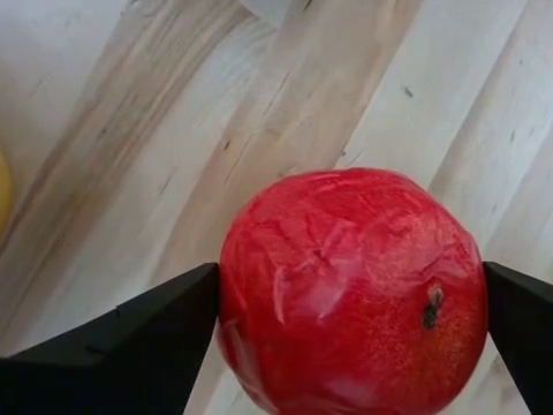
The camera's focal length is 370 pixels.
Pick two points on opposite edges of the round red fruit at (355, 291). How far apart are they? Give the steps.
Actual size ≈ 6.7 cm
Endpoints: (220, 291), (485, 291)
Size in pixels = 485 - 220 = 265 px
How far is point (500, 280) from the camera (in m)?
0.095
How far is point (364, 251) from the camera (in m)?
0.083
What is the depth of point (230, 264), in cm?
9.1
